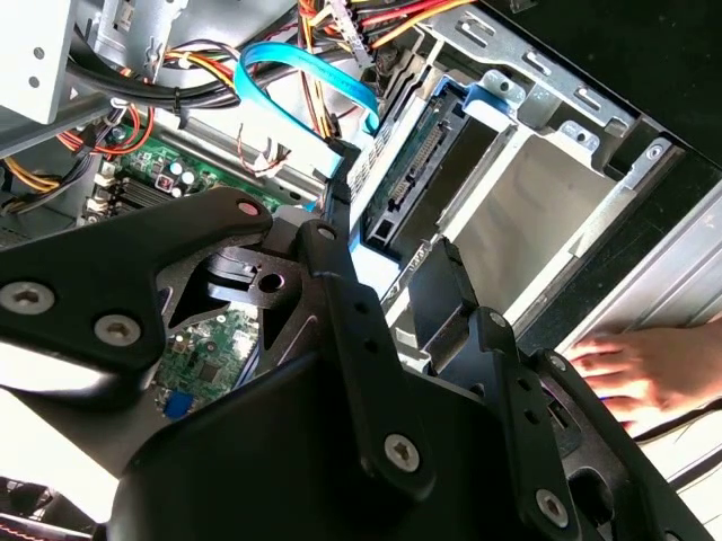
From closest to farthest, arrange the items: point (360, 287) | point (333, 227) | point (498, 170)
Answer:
point (360, 287) → point (333, 227) → point (498, 170)

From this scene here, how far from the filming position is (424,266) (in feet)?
0.530

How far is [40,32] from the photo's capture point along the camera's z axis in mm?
140

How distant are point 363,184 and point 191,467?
0.479ft

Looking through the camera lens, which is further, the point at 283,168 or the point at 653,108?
the point at 283,168

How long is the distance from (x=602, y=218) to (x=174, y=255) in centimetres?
15.4

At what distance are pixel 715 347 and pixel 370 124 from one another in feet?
1.269

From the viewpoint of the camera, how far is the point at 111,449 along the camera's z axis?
6.1cm

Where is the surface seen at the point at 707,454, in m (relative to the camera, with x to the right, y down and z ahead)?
(0.419, 0.225, 0.532)

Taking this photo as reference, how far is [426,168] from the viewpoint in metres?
0.175

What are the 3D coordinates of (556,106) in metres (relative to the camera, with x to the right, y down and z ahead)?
(0.072, -0.059, 0.161)

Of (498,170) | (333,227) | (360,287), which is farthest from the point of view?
(498,170)

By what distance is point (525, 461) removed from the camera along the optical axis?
76mm

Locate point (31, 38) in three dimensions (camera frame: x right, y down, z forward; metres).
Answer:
(-0.105, -0.073, 0.141)

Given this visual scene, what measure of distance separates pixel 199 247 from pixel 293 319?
0.089 ft

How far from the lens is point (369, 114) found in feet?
0.734

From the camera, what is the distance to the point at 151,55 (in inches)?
9.28

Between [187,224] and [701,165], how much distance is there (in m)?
0.167

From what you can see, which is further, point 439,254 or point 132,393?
point 439,254

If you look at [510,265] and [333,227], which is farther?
[510,265]

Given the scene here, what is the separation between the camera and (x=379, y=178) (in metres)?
0.182

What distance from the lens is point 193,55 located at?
0.766ft

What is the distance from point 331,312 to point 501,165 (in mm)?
117
